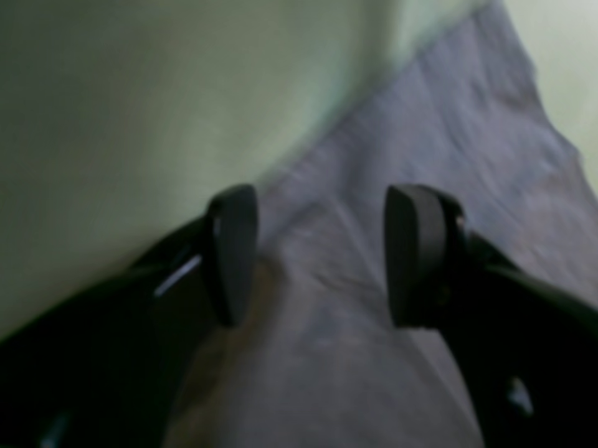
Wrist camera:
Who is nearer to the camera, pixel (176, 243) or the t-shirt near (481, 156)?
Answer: pixel (176, 243)
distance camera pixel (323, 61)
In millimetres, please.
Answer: 179 mm
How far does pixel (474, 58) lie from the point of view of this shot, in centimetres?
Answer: 21.7 cm
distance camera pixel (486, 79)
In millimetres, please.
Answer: 219 mm
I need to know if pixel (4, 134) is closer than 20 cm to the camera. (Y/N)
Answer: Y
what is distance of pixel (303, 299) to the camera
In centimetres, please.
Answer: 16.3 cm
